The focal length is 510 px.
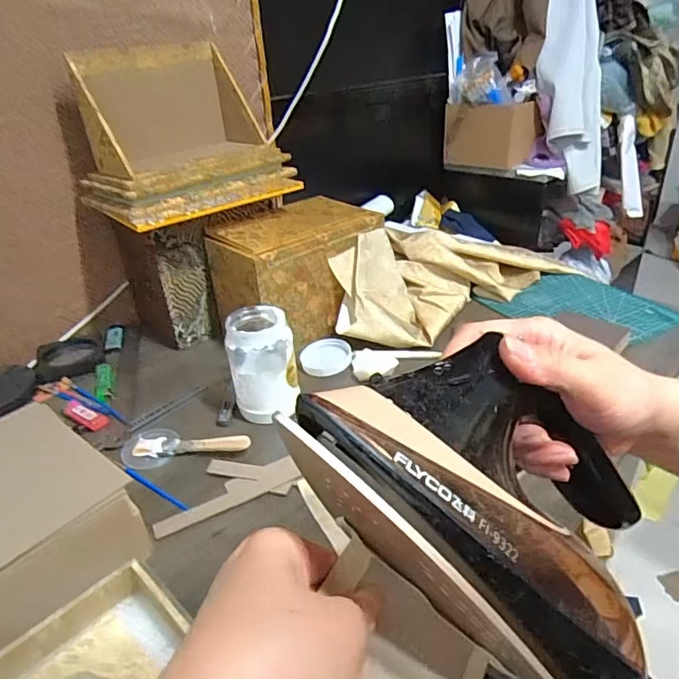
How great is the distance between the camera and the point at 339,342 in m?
0.730

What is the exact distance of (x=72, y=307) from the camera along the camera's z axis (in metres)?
0.783

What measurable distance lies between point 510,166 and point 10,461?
4.273ft

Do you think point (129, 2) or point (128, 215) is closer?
point (128, 215)

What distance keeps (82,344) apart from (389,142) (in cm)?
85.0

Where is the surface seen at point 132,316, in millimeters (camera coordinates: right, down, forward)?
(-343, -38, 843)

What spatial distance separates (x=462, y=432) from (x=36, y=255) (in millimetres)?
729

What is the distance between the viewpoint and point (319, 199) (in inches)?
32.30

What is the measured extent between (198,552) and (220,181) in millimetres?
471

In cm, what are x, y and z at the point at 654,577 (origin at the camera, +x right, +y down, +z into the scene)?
(72.1, 54.5, 116.4)

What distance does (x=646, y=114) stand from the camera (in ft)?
4.693

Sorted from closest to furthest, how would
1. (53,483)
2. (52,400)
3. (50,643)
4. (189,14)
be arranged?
(50,643) < (53,483) < (52,400) < (189,14)

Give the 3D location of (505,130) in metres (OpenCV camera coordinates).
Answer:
(0.426, -0.536, 1.306)

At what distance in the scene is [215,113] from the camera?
0.778 metres

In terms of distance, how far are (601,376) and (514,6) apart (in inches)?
50.95

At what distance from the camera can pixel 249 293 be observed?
68.7cm

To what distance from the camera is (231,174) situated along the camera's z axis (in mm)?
707

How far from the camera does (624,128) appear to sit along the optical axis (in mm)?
1441

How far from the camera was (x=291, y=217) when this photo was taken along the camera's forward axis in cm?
74.9

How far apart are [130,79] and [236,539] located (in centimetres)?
60.4

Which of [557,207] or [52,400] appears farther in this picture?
[557,207]

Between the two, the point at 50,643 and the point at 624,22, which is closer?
the point at 50,643

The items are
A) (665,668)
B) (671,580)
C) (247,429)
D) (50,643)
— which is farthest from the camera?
(671,580)
